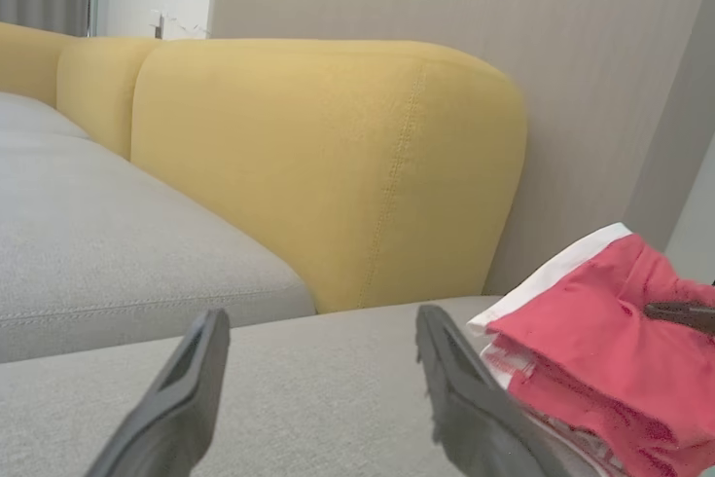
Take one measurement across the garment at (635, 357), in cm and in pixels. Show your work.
True span ~ 14.2 cm
Edge pixels: (558, 437), (706, 285)
Span in pixels = sqrt((706 - 558)**2 + (437 - 285)**2) = 212 px
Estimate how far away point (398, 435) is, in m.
0.285
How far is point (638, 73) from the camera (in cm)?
63.8
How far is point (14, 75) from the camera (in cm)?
224.8
